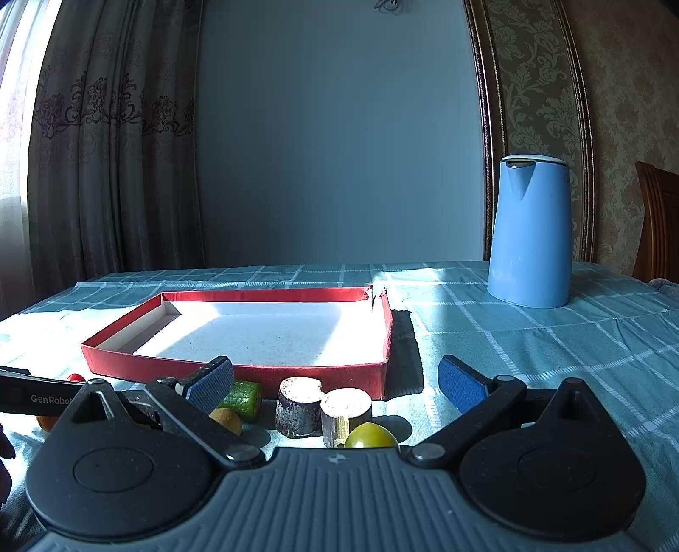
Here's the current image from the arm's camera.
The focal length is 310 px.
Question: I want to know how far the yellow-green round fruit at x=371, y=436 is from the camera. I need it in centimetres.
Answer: 16.4

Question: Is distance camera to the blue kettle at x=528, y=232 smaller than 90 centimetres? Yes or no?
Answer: Yes

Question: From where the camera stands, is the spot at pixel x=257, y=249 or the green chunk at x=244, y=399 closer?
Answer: green chunk at x=244, y=399

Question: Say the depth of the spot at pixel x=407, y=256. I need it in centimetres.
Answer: 117.7

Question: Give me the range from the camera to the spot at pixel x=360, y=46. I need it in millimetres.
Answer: 1011

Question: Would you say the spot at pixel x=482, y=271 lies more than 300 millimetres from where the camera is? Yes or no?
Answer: Yes

